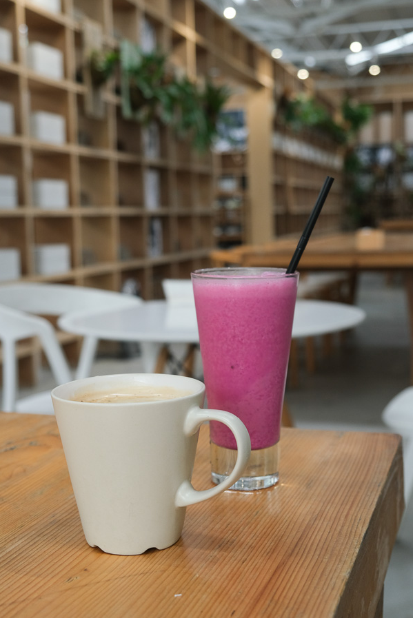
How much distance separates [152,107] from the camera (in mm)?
4596

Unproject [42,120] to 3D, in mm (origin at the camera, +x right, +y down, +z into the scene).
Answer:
(-887, -1021, 3753)

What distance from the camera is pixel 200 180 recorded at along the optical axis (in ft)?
20.1

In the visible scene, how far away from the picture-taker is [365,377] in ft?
12.8

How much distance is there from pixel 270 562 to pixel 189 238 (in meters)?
5.41

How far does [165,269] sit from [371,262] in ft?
9.36

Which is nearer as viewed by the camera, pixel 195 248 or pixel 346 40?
pixel 195 248

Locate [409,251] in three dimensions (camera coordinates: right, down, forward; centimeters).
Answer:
(77, -22, 265)

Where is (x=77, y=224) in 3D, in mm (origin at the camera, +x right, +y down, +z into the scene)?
(-766, -500, 4140)

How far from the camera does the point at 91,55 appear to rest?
410 cm

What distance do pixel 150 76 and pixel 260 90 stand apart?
359cm

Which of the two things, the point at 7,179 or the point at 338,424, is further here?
the point at 7,179

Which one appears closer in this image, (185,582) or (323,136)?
(185,582)

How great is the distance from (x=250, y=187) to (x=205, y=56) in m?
2.23

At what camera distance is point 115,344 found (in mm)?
4543

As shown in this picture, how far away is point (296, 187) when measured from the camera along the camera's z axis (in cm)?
959

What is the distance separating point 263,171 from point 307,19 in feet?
11.9

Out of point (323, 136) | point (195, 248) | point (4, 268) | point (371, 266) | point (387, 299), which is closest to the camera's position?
point (371, 266)

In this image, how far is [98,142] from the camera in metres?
4.45

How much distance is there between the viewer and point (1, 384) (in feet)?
12.1

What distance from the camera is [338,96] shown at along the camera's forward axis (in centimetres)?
1435

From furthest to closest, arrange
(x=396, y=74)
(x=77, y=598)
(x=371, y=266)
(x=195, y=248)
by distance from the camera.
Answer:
(x=396, y=74) > (x=195, y=248) > (x=371, y=266) > (x=77, y=598)

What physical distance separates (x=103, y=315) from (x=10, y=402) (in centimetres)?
47
